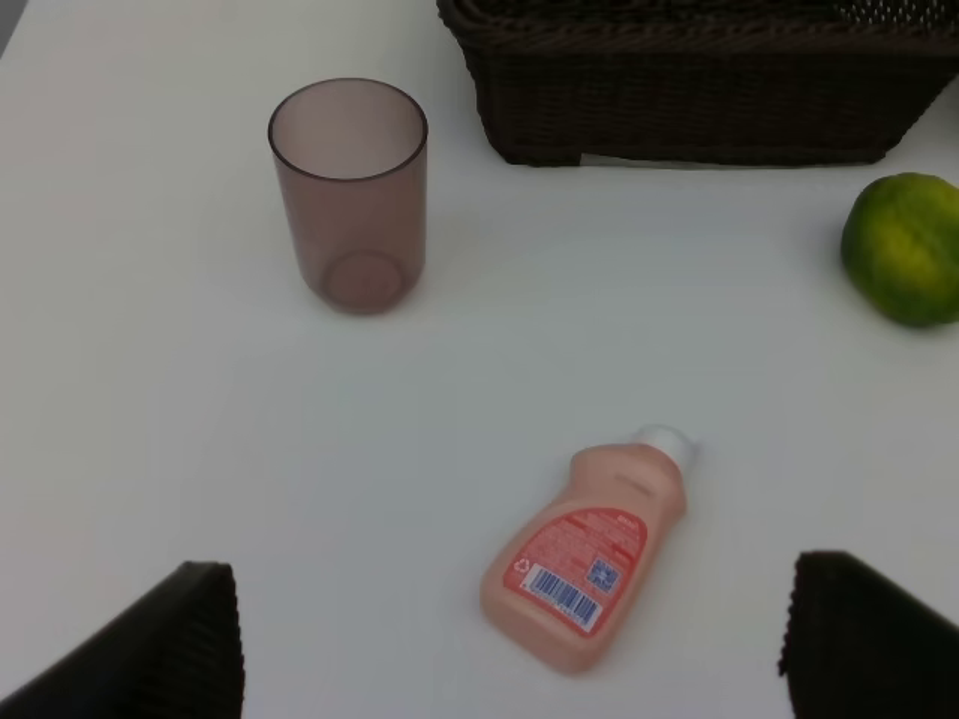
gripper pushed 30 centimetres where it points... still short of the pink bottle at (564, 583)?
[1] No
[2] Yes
1
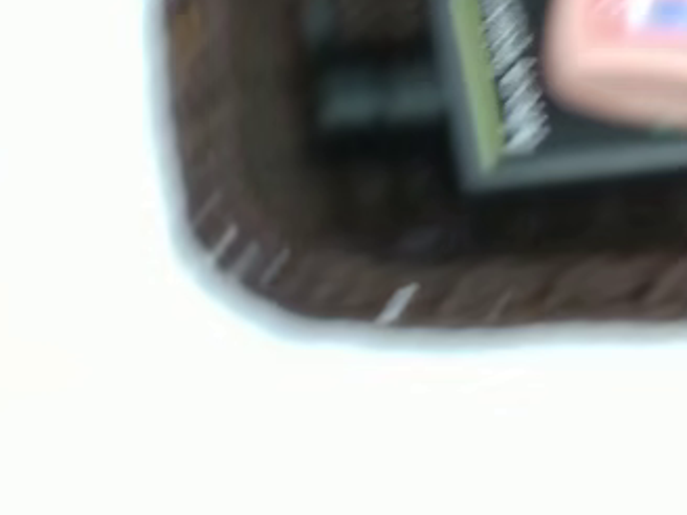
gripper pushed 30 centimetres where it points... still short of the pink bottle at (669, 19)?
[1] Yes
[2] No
2
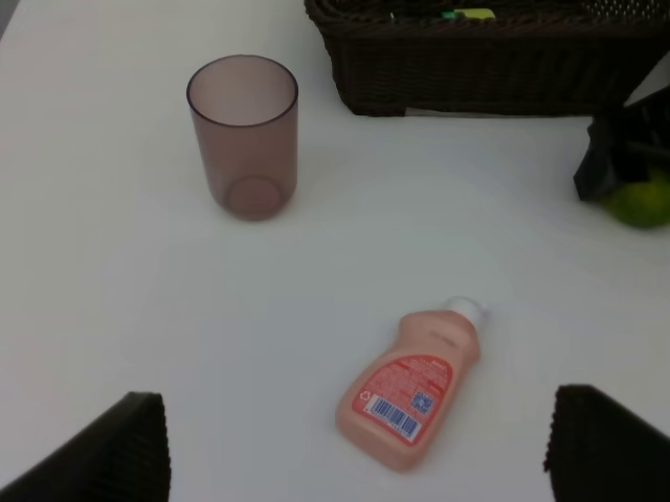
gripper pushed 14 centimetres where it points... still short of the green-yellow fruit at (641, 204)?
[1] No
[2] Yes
2
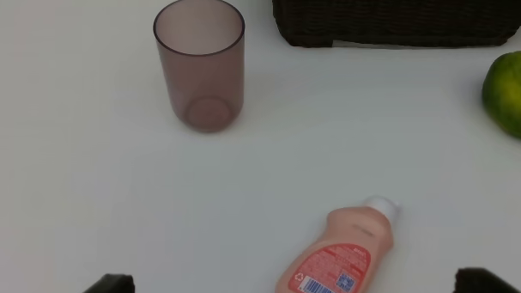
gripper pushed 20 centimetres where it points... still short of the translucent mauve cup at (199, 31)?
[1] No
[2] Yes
2
